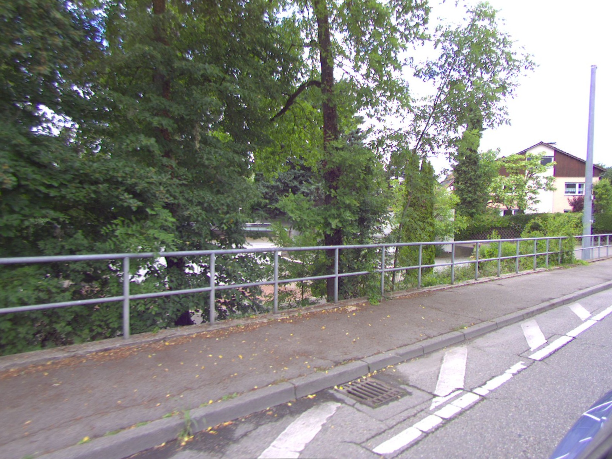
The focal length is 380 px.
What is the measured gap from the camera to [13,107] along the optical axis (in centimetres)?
463

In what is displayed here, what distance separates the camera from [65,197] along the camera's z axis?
412cm

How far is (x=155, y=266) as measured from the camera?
5925mm

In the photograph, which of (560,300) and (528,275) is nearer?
(560,300)

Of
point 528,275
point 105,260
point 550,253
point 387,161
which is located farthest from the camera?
point 550,253

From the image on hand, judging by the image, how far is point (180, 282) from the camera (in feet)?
18.1

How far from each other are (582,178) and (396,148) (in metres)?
39.5

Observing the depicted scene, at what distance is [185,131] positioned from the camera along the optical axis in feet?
20.2

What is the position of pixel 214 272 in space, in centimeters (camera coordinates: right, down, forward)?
(-152, 69, 626)

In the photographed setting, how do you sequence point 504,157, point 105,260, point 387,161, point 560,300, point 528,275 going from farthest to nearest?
1. point 504,157
2. point 528,275
3. point 560,300
4. point 387,161
5. point 105,260

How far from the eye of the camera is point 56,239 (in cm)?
439

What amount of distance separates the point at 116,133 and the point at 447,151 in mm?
6903

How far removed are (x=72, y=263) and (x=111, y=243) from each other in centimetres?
49

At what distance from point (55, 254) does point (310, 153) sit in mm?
8088

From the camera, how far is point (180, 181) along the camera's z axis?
6124 mm

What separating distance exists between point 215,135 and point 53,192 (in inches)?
127

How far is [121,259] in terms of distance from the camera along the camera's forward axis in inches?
176

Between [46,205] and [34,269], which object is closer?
[34,269]

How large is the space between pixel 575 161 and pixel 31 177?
45.3 metres

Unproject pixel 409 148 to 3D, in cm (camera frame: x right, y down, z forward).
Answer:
(238, -181, 886)

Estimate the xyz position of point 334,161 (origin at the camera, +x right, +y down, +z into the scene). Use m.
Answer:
(0.50, -1.17, 6.89)

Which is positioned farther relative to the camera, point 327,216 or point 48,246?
point 327,216

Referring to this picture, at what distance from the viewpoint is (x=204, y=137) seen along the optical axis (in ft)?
21.1
